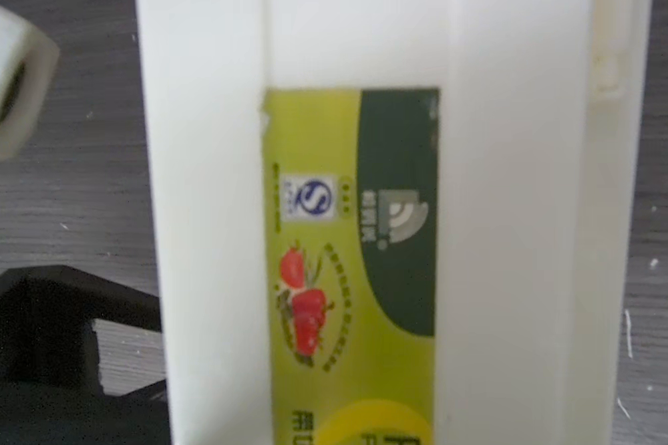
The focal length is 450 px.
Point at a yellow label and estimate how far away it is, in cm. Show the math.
Location: (348, 147)
Endpoints: (272, 366), (433, 366)
Apparent size = 433 − 272 = 161 px
Real size ≈ 2.7 cm
Distance = focal length × real size / apparent size = 450 × 2.7 / 161 = 7.5 cm
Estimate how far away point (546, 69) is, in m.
0.067
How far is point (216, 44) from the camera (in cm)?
7.0
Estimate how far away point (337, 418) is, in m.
0.078
